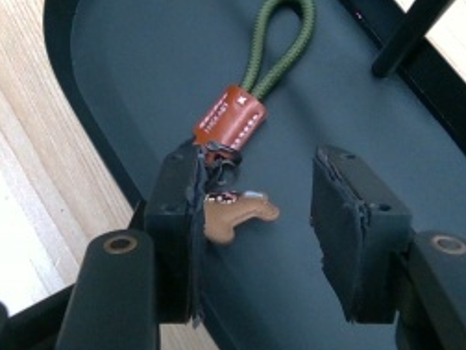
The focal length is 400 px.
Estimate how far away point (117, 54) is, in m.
0.223
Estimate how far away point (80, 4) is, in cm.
23.0
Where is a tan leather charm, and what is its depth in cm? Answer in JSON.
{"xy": [237, 213], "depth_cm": 19.1}
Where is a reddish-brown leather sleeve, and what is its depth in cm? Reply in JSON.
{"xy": [230, 117], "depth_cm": 20.0}
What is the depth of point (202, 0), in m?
0.226
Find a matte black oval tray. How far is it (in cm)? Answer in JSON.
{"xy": [426, 165], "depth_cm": 19.9}
